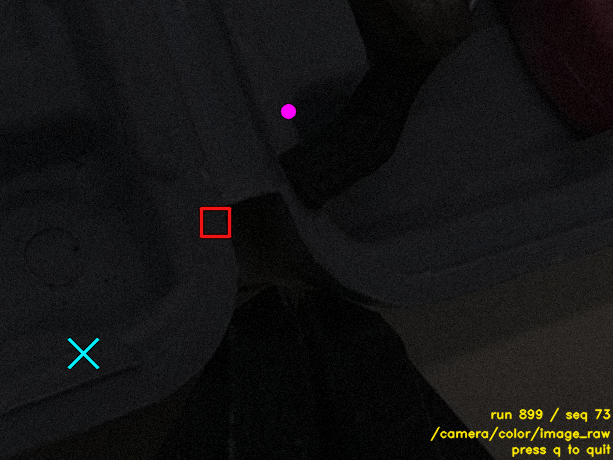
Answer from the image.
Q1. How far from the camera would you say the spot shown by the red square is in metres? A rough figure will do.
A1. Measured from the camera, the spot shown by the red square is 0.08 meters away.

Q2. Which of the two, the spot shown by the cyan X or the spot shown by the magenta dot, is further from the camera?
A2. As for the spot shown by the cyan X and the spot shown by the magenta dot, the farther away is the spot shown by the magenta dot.

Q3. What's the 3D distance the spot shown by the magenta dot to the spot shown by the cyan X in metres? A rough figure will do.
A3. From the spot shown by the magenta dot to the spot shown by the cyan X it is 0.04 meters.

